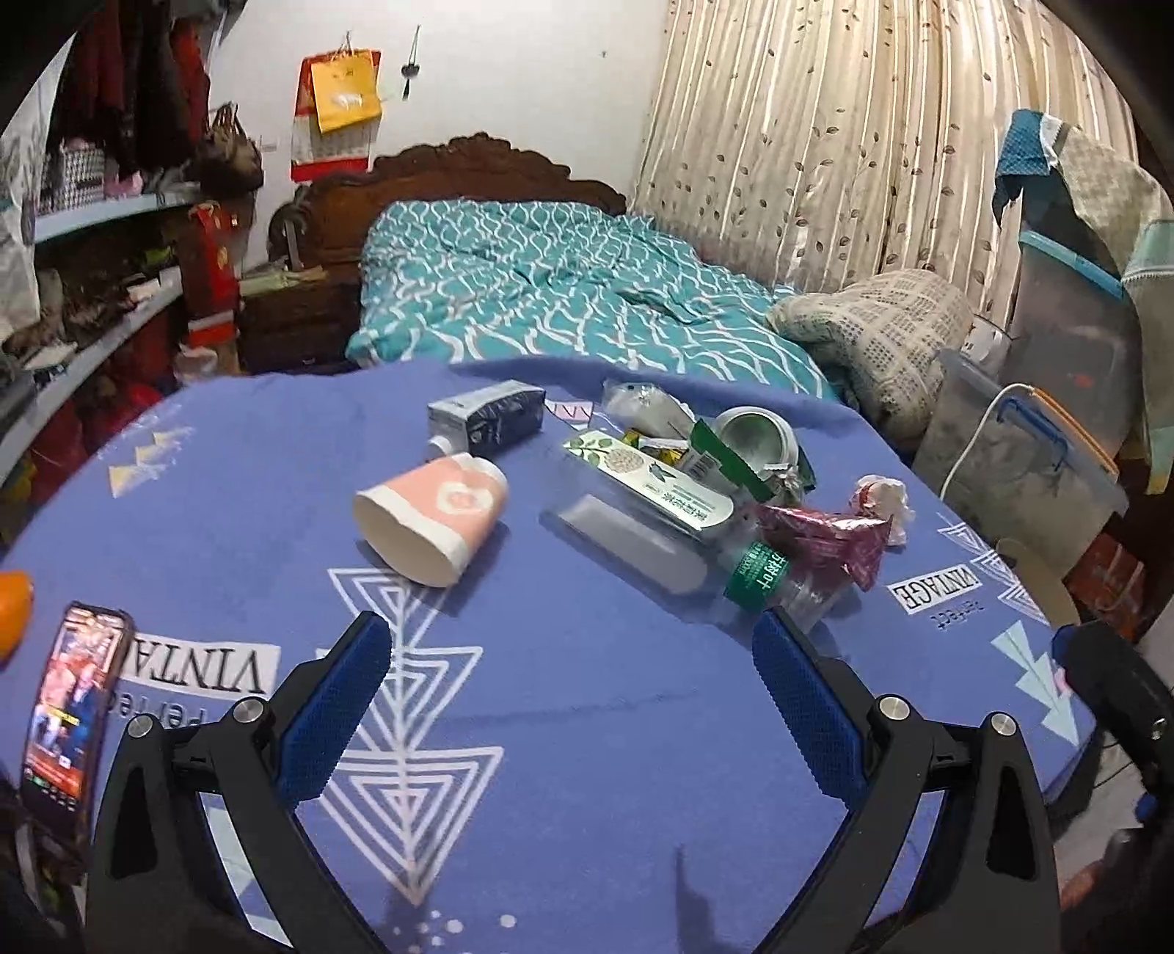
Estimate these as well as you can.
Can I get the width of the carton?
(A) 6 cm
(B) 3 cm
(A) 6 cm
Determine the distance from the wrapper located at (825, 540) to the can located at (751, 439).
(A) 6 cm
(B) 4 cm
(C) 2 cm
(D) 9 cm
(D) 9 cm
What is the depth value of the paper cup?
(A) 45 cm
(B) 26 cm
(B) 26 cm
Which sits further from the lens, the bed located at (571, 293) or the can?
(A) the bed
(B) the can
(A) the bed
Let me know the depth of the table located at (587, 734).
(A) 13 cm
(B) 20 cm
(B) 20 cm
